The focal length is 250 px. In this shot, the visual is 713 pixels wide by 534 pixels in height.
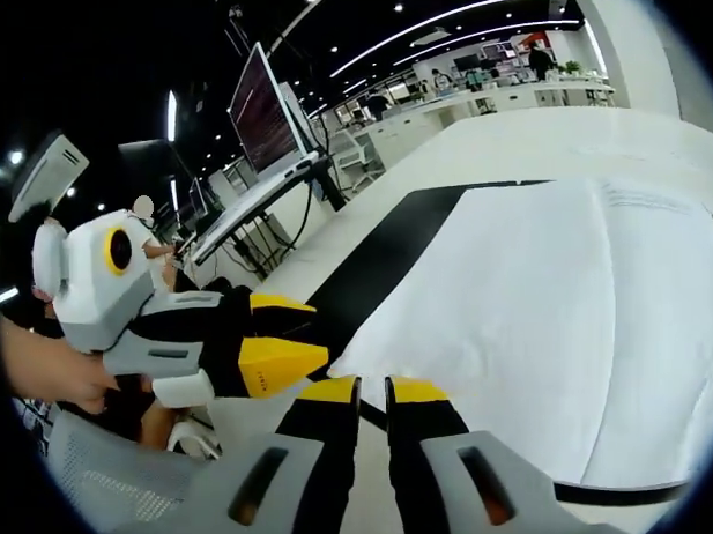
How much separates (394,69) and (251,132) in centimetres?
583.1

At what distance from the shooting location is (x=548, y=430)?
0.068 m

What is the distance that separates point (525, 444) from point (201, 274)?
5.812 ft

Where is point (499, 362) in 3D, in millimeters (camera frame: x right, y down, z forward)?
(82, 55, 115)

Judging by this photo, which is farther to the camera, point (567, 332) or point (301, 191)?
point (301, 191)

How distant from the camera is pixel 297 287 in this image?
33.5 centimetres

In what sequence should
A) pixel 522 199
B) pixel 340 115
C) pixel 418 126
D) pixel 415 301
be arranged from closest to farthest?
1. pixel 415 301
2. pixel 522 199
3. pixel 418 126
4. pixel 340 115

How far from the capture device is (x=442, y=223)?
0.274m

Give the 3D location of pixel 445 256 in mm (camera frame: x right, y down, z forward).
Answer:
(85, -11, 222)

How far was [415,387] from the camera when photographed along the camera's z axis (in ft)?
0.306

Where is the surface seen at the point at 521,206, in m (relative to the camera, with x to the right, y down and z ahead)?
(0.177, -0.067, 0.214)

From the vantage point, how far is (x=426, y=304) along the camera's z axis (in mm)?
187

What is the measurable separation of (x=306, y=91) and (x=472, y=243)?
5.943 m

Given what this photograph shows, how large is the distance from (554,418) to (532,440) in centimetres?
1.5

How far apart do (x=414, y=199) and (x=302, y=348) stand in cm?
31.4

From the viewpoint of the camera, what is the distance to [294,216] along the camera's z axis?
188.4 centimetres

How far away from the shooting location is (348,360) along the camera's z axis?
0.600 feet

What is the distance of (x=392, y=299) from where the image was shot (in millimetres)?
214

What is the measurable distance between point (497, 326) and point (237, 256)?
173.1 centimetres

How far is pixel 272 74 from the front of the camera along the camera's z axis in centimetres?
29.0

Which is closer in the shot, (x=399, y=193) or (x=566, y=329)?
(x=566, y=329)

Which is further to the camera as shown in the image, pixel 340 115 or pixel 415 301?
pixel 340 115

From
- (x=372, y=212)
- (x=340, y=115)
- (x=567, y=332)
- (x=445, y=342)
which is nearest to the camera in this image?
(x=567, y=332)
